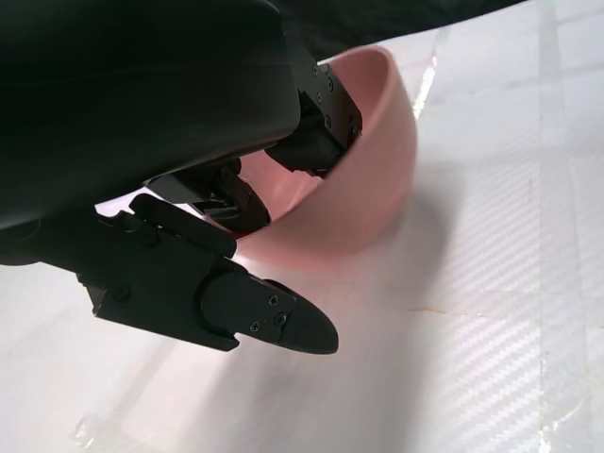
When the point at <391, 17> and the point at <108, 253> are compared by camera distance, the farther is the point at <391, 17>.
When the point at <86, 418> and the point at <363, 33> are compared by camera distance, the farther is the point at <363, 33>.
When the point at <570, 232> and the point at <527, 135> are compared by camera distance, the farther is the point at <527, 135>.
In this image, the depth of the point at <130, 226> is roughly 8.4 centimetres.
